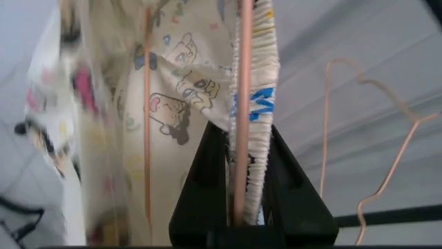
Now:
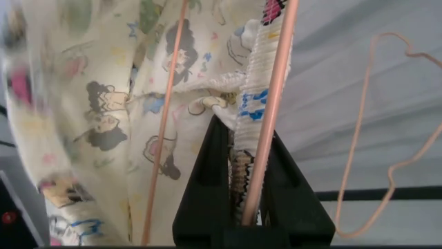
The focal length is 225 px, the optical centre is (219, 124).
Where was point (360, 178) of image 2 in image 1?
[342, 190]
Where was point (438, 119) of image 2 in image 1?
[399, 125]
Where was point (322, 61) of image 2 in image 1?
[288, 81]
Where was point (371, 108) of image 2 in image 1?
[340, 121]
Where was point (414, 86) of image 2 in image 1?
[373, 97]
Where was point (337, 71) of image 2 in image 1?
[302, 89]
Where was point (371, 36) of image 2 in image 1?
[327, 54]
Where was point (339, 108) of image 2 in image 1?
[310, 123]
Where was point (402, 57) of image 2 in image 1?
[358, 71]
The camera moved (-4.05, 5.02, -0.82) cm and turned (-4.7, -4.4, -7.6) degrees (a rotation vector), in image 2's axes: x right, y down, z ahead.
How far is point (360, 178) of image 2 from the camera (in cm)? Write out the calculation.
Same point in image 1: (342, 190)
Lens distortion: small
Without the rotation = (342, 190) rotated by (4.7, 4.4, 7.6) degrees = (353, 190)
Disparity in y = 190 - 178 = 12 px
Pixels from centre = 190 - 124 = 66 px
Depth = (focal length · move down - pixels from centre · move ahead) / disparity = (225 · 5.02 - 66 · (-0.82)) / 12 = (1129.5 - (-54.12)) / 12 = 1183.62 / 12 = 98.6 cm
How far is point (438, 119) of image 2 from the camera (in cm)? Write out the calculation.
Same point in image 1: (399, 125)
Lens distortion: too large to triangulate
Depth ≈ 76.8 cm
